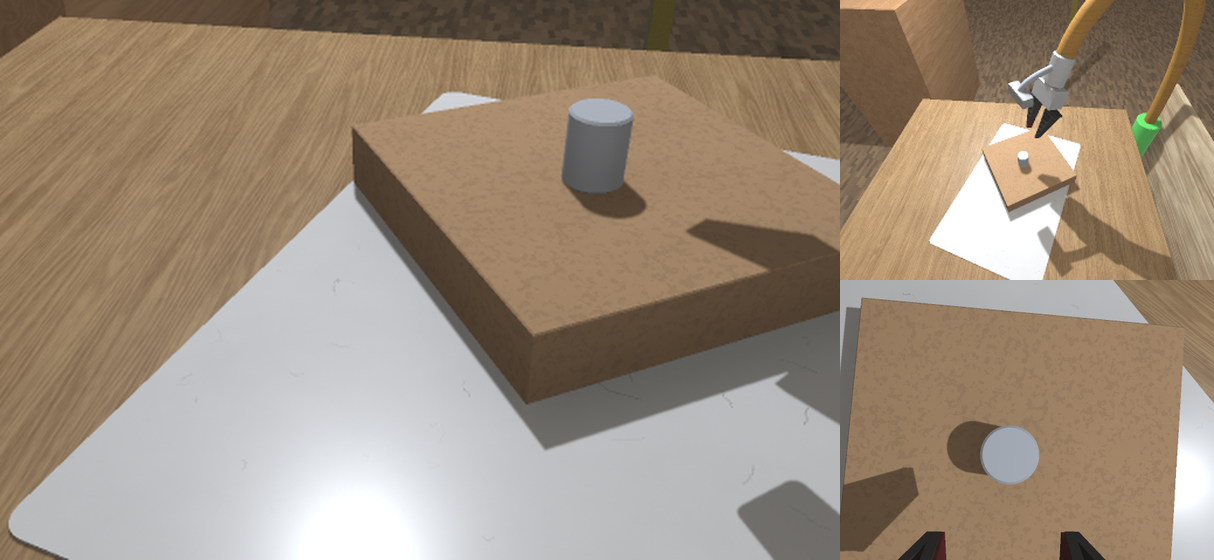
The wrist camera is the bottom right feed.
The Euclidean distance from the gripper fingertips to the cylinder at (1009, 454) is 93 millimetres.
